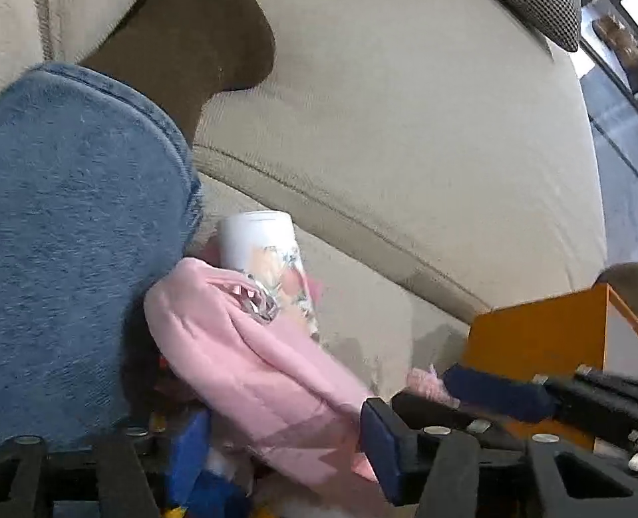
I need to know: is the white tumbler seen at (265, 255) nearer the camera than the surface at (481, 194) is? Answer yes or no.
yes
Tell me if the beige sofa seen at (421, 115) is nearer to the camera than 100 cm. Answer yes or no.
yes
Which is farther away in this picture, the orange box seen at (541, 341) or the surface at (500, 394)?
the orange box seen at (541, 341)
